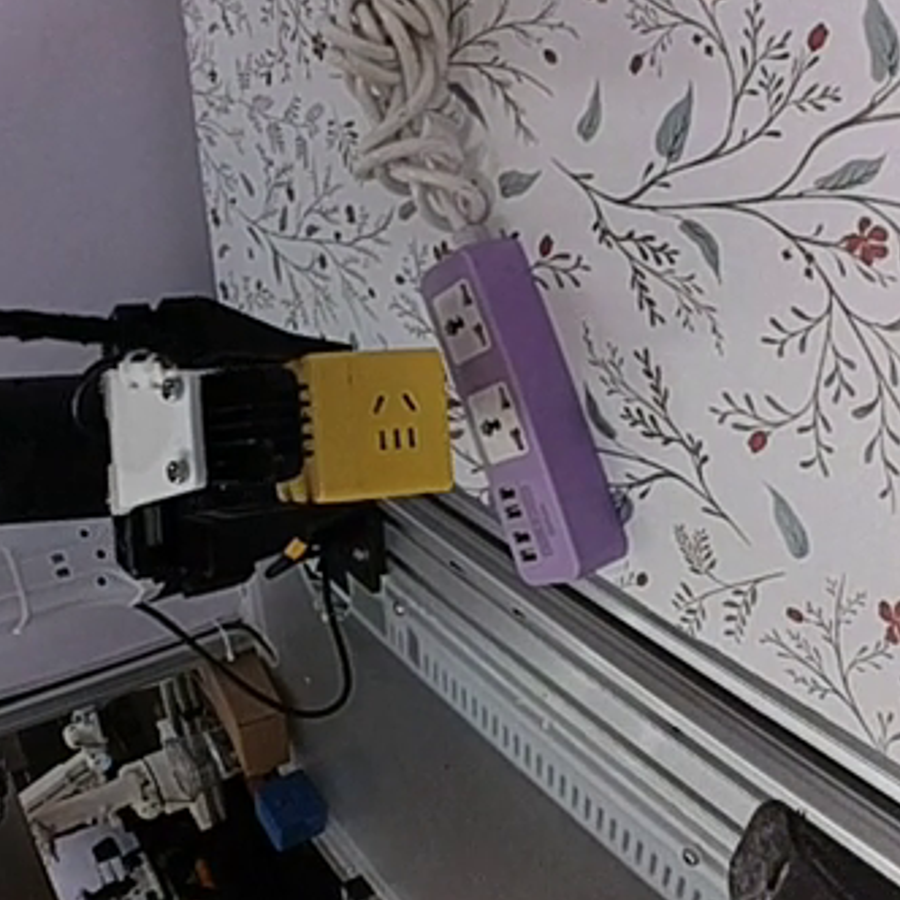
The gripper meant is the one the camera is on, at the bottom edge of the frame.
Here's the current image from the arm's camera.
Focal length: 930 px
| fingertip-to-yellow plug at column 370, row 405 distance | 11.0 inches. |
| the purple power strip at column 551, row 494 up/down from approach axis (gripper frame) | Down by 4.5 inches. |
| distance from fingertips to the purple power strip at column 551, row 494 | 12.5 inches. |
